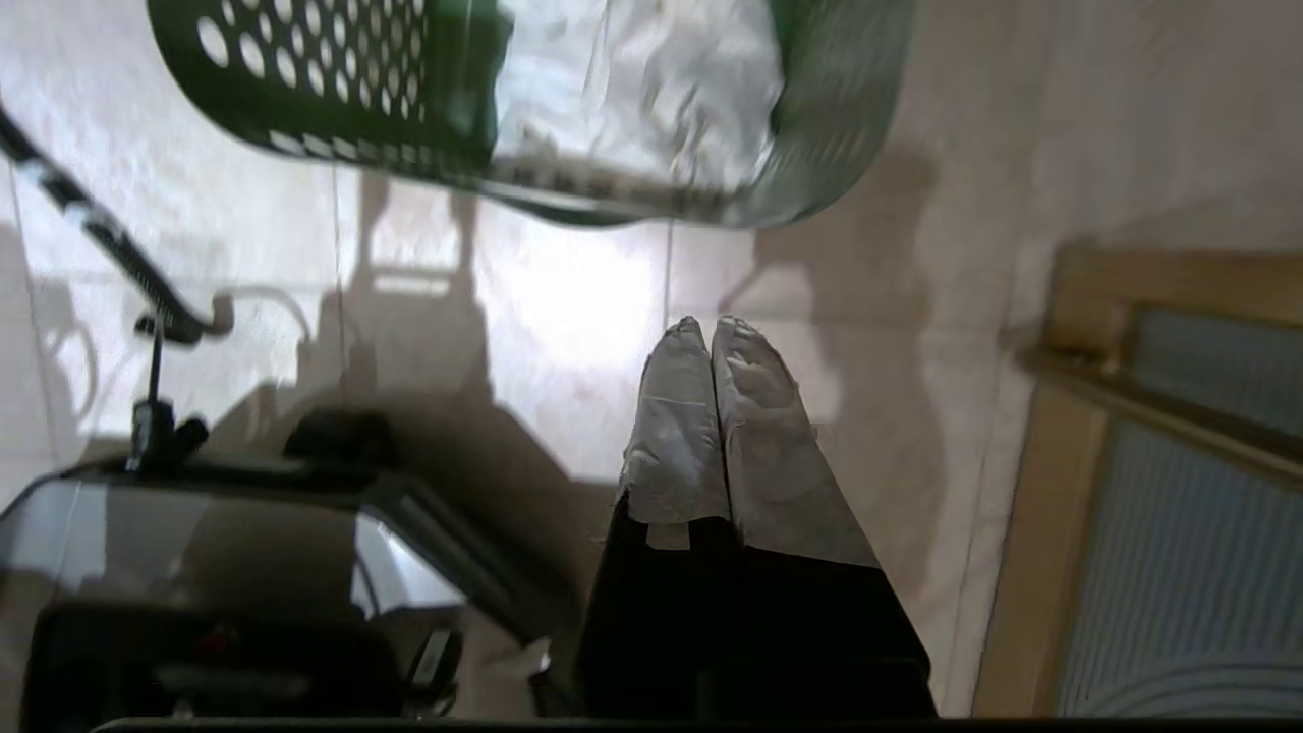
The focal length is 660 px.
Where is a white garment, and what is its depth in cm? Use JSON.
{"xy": [639, 79], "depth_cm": 54.6}
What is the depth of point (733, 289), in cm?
63.4
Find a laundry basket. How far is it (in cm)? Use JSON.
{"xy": [337, 79], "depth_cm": 45.8}
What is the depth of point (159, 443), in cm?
47.2
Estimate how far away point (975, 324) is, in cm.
63.1
